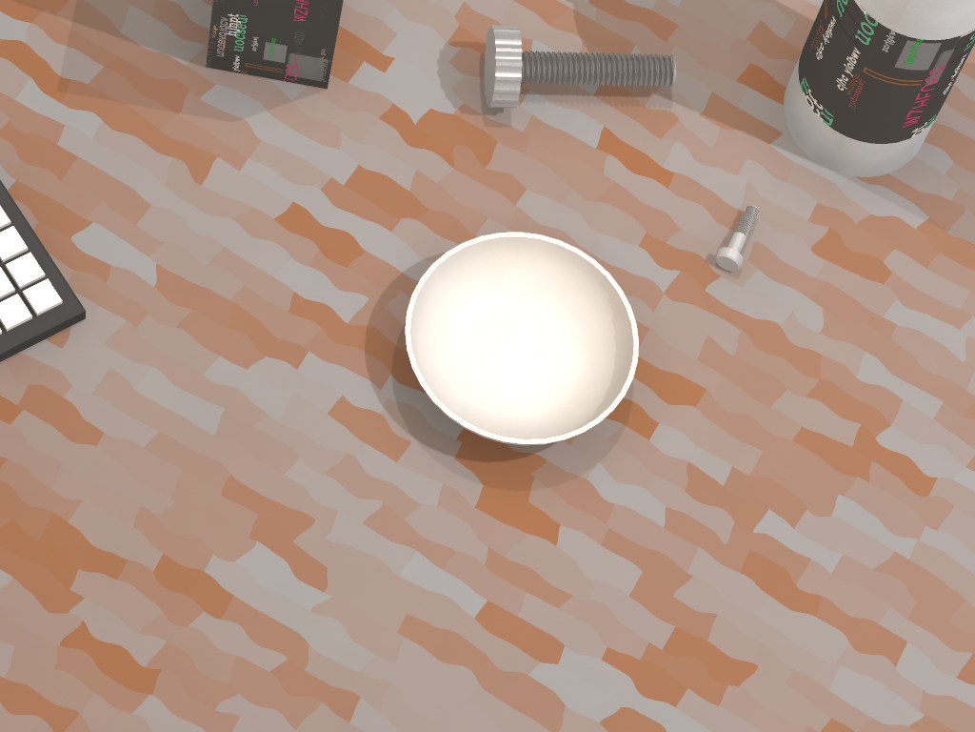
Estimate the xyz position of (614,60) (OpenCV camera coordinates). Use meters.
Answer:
(0.074, -0.178, 1.869)

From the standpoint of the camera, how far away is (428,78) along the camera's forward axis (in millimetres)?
1883

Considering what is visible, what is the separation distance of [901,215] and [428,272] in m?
0.295

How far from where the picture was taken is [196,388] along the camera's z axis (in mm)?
1776

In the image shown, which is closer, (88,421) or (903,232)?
(88,421)

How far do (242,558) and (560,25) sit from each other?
1.300 feet

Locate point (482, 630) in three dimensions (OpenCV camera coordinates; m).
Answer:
(-0.003, 0.143, 1.737)

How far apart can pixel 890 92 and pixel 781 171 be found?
10.5cm

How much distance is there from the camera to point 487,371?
1.801m

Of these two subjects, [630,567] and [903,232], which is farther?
[903,232]

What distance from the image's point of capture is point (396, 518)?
5.769ft

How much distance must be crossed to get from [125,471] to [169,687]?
127mm

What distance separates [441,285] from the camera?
1.804 meters

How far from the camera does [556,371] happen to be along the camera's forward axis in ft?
5.927

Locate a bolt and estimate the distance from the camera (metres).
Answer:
[563, 68], 1.862 metres

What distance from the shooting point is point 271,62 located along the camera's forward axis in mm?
1851

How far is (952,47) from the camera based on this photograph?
177.0 centimetres
